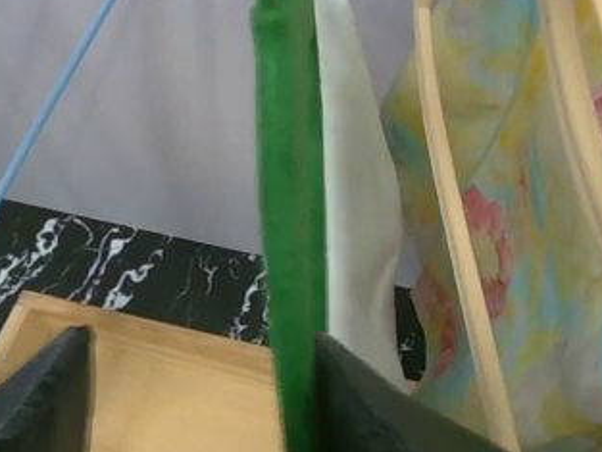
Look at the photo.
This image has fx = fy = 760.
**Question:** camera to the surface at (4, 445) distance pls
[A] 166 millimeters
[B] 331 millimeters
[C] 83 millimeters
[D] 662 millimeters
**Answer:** C

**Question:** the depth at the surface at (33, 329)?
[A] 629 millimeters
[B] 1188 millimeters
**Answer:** A

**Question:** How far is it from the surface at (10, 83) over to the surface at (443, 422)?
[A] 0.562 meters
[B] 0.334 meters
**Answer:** A

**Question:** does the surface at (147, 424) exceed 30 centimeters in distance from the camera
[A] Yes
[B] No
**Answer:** A

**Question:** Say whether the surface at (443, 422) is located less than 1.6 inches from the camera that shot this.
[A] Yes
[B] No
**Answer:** B

